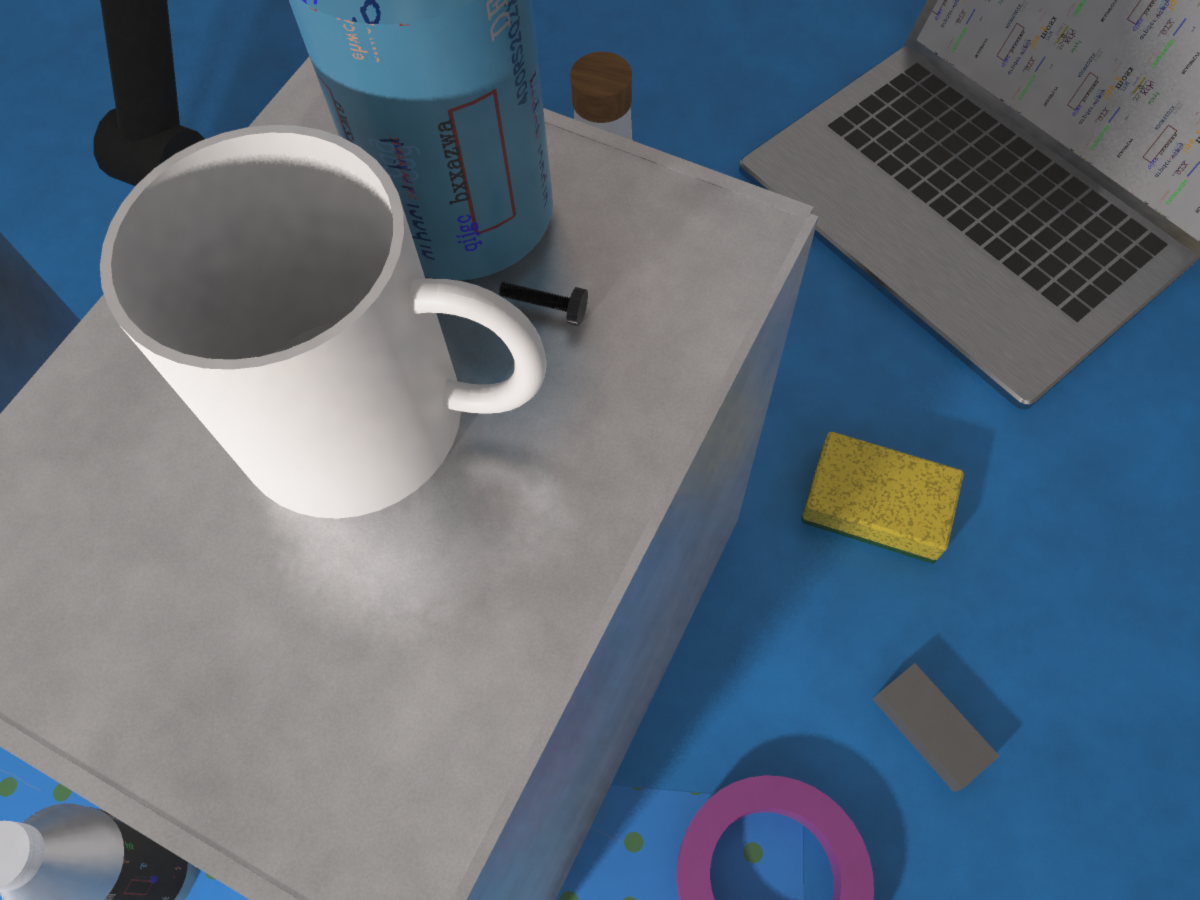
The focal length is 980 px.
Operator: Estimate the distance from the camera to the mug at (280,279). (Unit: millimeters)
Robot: 345
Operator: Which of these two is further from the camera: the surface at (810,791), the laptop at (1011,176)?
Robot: laptop at (1011,176)
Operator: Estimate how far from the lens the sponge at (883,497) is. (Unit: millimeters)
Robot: 666
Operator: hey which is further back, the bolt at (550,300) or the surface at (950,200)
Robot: surface at (950,200)
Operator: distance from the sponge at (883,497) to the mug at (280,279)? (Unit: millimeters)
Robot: 453
